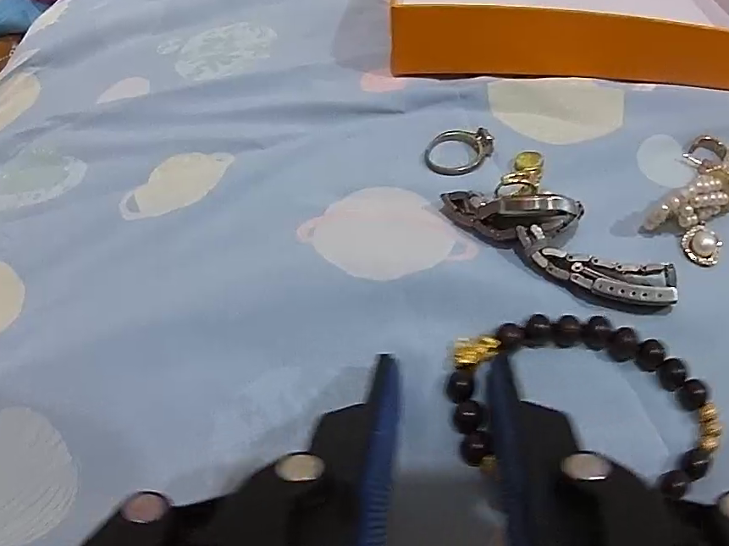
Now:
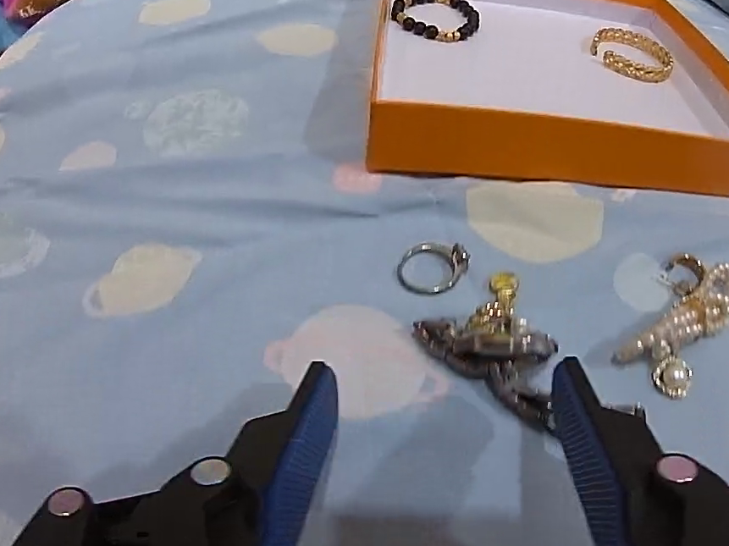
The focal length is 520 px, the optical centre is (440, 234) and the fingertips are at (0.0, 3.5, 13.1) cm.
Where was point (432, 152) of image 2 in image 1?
[454, 52]
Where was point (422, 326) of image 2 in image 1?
[449, 197]
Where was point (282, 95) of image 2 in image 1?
[307, 20]
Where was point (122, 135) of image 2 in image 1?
[155, 69]
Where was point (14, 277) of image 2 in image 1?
[53, 199]
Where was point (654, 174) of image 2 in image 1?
[674, 69]
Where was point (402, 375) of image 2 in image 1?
[432, 241]
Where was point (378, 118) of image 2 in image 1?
[400, 21]
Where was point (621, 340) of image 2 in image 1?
[648, 211]
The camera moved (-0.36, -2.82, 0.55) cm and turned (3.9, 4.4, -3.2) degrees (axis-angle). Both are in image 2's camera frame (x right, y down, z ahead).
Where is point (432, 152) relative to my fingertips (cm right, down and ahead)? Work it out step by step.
Match in image 1: (454, 52)
Lens distortion: too large to triangulate
Depth ~ 19.8 cm
Right of the camera = (x - centre x) * depth / focal length = (432 - 440) * 19.8 / 520 = -0.3 cm
Down from the camera = (y - centre y) * depth / focal length = (152 - 234) * 19.8 / 520 = -3.1 cm
Offset = (right, down, depth) - fingertips = (-0.3, -3.1, 19.8) - (0.0, 3.5, 13.1) = (-0.3, -6.6, 6.7) cm
Between the fingers? no
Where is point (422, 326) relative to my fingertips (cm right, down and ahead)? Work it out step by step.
Match in image 1: (449, 197)
Lens distortion: small
With the camera's turn undone = (449, 197) rotated by (-3.9, -4.4, 3.2) degrees = (410, 232)
Disparity in y = 232 - 326 = -94 px
Pixels from centre = 232 - 234 = -2 px
Depth = (focal length * move down - pixels from centre * move ahead) / disparity = (520 * (-2.82) - (-2) * 0.55) / (-94) = (-1466.4 - (-1.1)) / (-94) = -1465.3 / (-94) = 15.6 cm
Right of the camera = (x - centre x) * depth / focal length = (422 - 440) * 15.6 / 520 = -0.5 cm
Down from the camera = (y - centre y) * depth / focal length = (326 - 234) * 15.6 / 520 = 2.8 cm
Offset = (right, down, depth) - fingertips = (-0.5, 2.8, 15.6) - (0.0, 3.5, 13.1) = (-0.5, -0.7, 2.5) cm
Between the fingers? no
